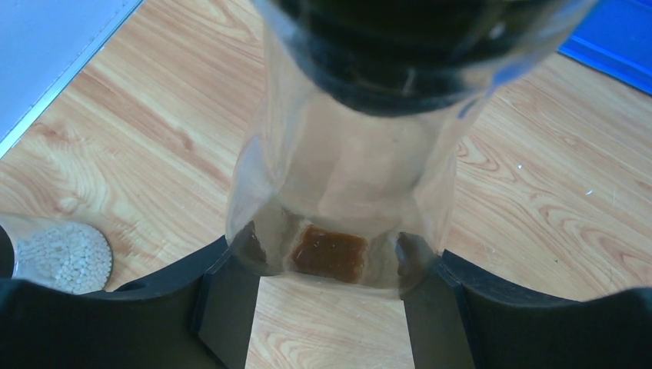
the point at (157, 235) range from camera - 10.1 inches
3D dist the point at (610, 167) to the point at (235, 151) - 12.9 inches
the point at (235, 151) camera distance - 10.7 inches
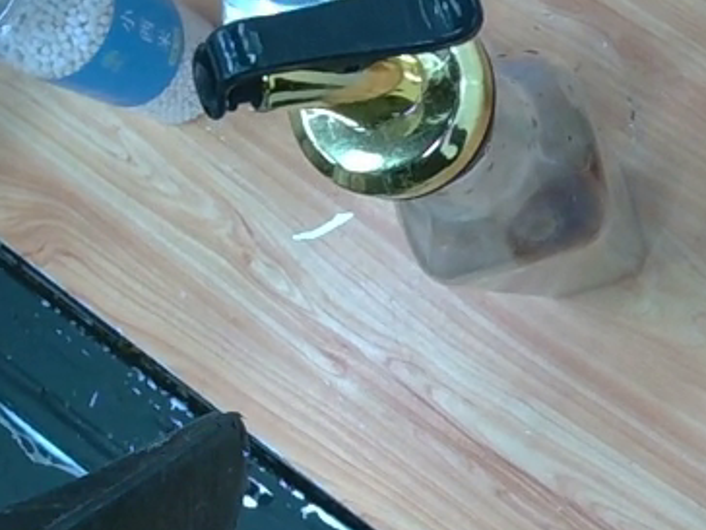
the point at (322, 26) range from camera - 4.4 inches
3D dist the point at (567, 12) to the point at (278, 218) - 6.9 inches
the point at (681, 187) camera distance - 14.3 inches
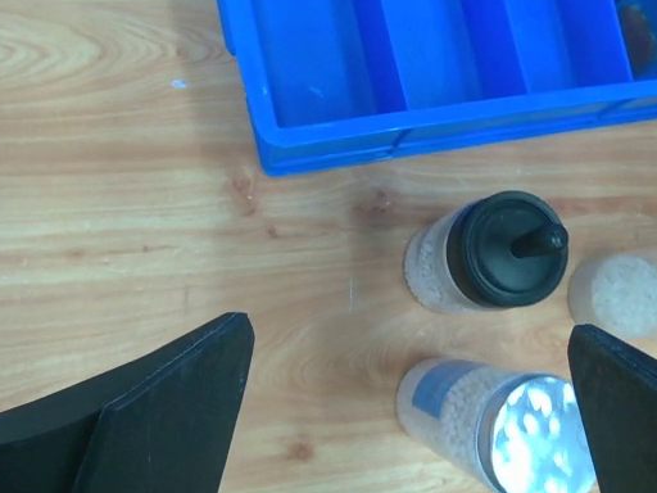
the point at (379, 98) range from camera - 14.8 inches
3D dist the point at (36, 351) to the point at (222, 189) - 5.6 inches
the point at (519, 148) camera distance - 15.9 inches
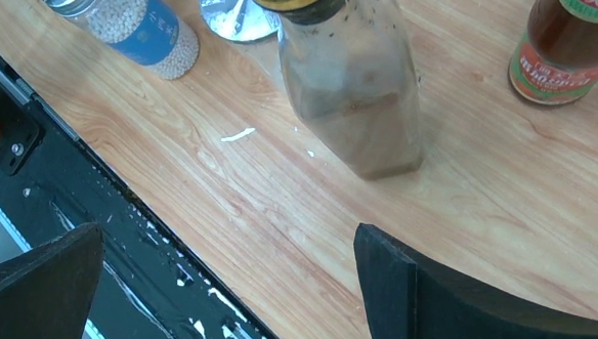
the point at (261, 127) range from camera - 15.7 inches
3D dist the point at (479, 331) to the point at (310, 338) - 12.0 inches
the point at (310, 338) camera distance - 14.1 inches
